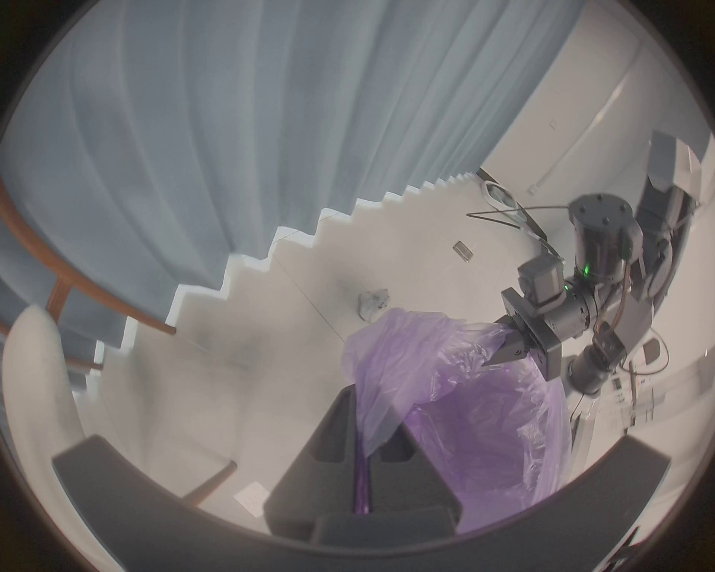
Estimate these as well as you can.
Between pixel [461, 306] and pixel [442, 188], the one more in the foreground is pixel [461, 306].
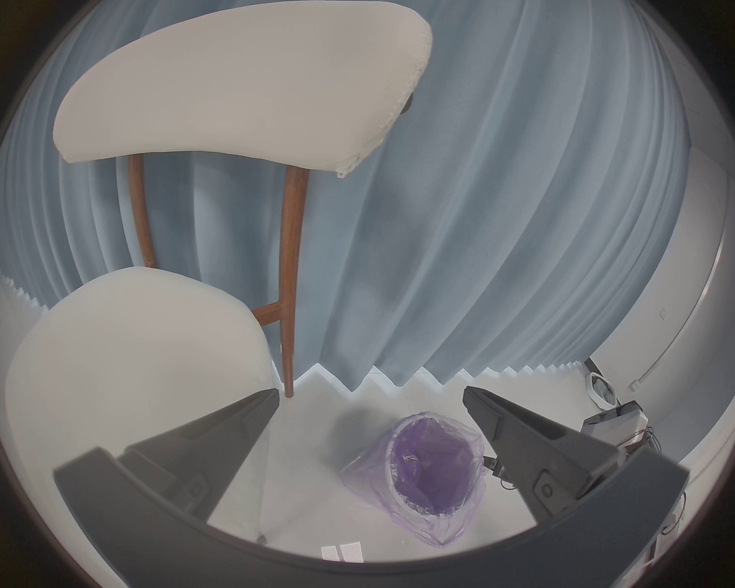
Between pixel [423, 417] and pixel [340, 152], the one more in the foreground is pixel [340, 152].
